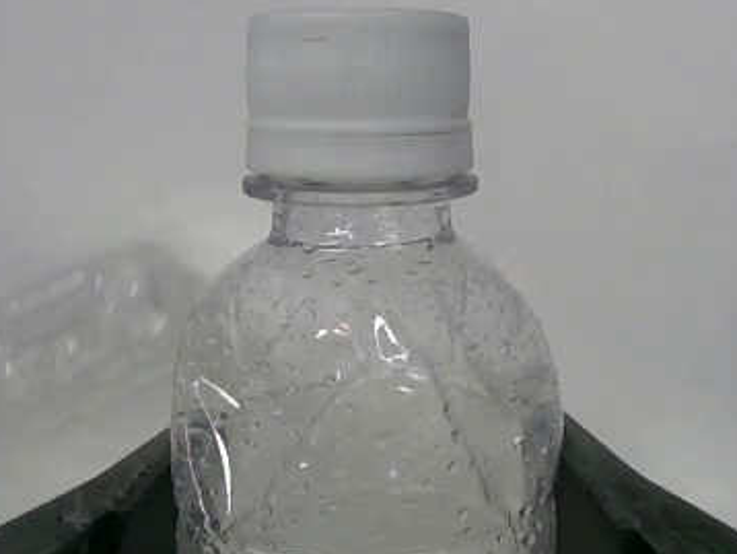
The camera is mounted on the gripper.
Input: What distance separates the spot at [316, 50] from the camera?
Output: 10.6 cm.
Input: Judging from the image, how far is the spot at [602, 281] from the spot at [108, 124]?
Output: 26.6 cm.
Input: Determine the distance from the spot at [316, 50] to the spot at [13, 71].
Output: 40.3 cm.
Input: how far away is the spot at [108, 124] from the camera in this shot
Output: 43.7 cm.
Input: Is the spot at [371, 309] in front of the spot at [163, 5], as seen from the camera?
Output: Yes.
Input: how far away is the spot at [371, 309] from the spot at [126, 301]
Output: 32.6 cm.
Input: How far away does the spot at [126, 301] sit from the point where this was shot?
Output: 41.3 cm.
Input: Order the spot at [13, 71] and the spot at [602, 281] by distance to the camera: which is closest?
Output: The spot at [602, 281].
